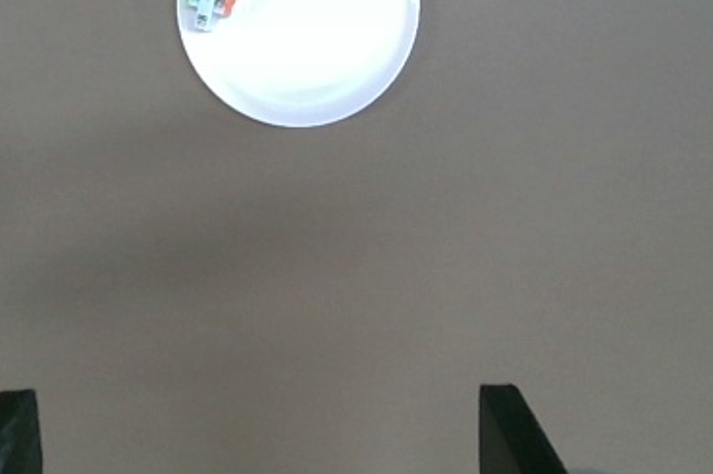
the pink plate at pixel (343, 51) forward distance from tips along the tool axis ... 43.2 cm
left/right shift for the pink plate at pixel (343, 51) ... 4.2 cm right
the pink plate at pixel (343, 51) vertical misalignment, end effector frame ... 7.2 cm up
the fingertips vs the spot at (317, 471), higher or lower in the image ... higher
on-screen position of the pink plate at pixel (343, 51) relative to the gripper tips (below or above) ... above
